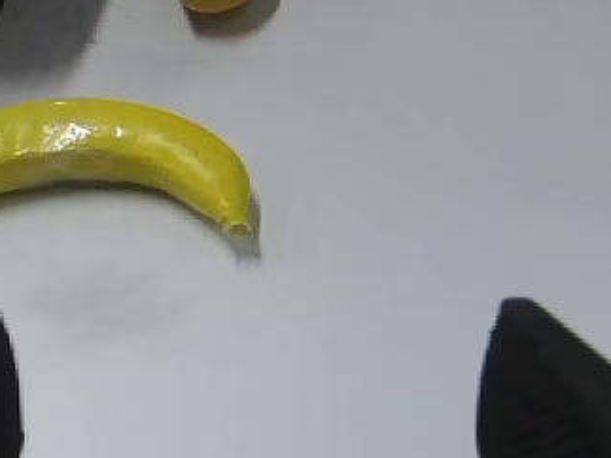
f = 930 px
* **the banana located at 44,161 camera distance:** 41.3 cm.
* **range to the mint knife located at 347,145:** Mint knife not visible.
